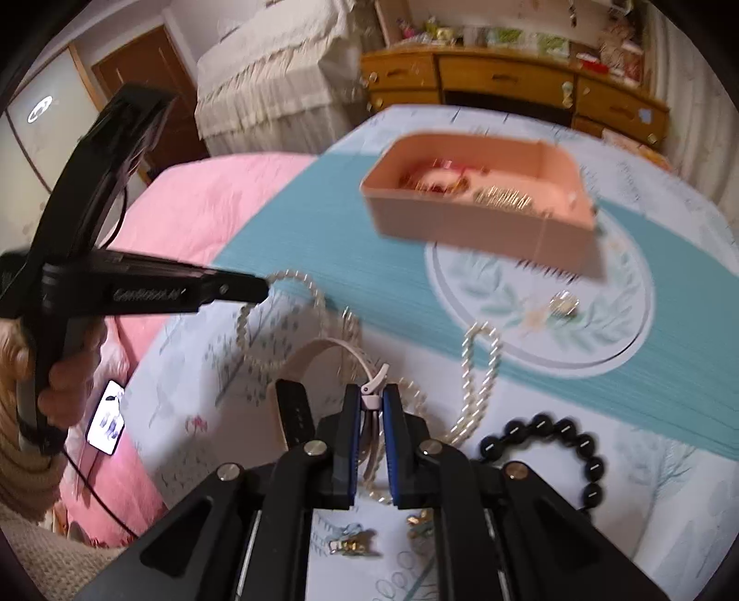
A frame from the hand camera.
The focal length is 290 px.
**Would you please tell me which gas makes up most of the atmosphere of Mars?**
Carbon dioxide makes up most of the atmosphere of Mars.

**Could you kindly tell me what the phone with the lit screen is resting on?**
The phone with the lit screen is resting on a pink fabric surface beside the table.

**Is the spot at [231, 450] nearer the camera than the spot at [381, 547] is? Yes or no?**
No.

**Camera distance of the spot at [311, 456]? (in centimetres) No need to be exact. Number only.**
7

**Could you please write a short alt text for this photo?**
A black gripper works over a patterned table scattered with jewelry, with a bedroom in the background.

**Find the distance between the point seen at [563, 304] and the camera. (in centimetres) No need to be exact. Number only.**
16

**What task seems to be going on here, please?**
Sorting or tidying up accessories

**please estimate depth for the open box seen at [485, 230]
(in centimetres) No need to be exact. Number only.**
18

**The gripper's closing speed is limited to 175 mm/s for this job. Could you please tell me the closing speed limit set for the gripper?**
The gripper's closing speed limit is 175 mm/s.

